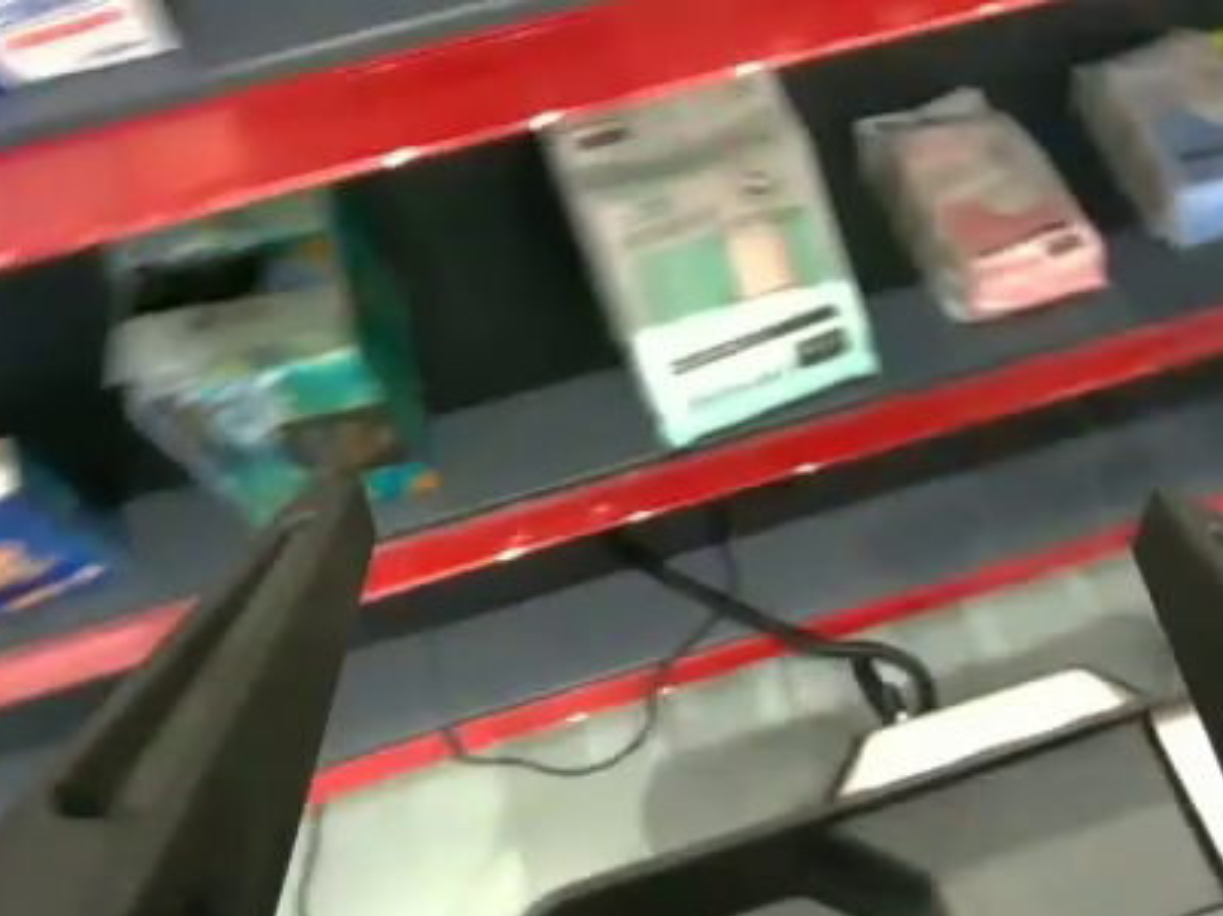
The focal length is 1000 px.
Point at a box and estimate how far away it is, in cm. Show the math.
Pixel: (682, 168)
Endpoints: (600, 291), (828, 206)
Apparent span = √((828 - 600)² + (291 - 206)²) = 243 px
True span ≈ 17.8 cm
Depth = focal length · true span / apparent span = 1000 · 17.8 / 243 = 73.3 cm
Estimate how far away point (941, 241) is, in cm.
79.1
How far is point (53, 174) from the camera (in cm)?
37.2
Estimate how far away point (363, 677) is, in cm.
108.5
